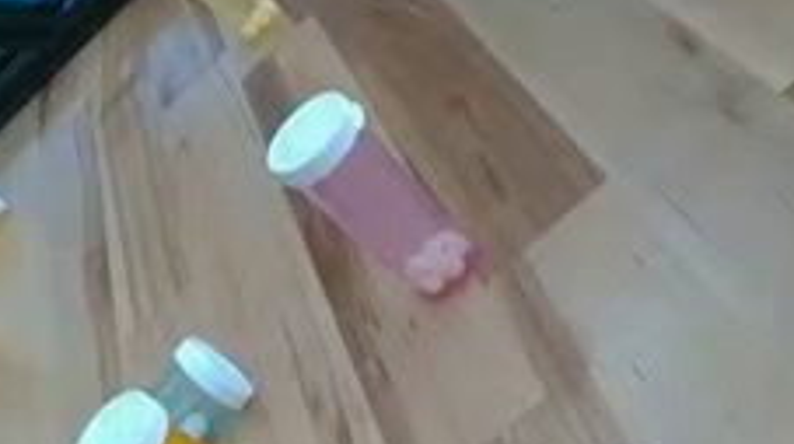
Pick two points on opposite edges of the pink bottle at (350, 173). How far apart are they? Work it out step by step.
Actual size ≈ 6.6 cm
Endpoints: (292, 116), (458, 281)
Size in pixels = sqrt((458 - 292)^2 + (281 - 116)^2) = 234 px
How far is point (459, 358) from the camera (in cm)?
29.8
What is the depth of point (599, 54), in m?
0.33
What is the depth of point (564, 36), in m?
0.35
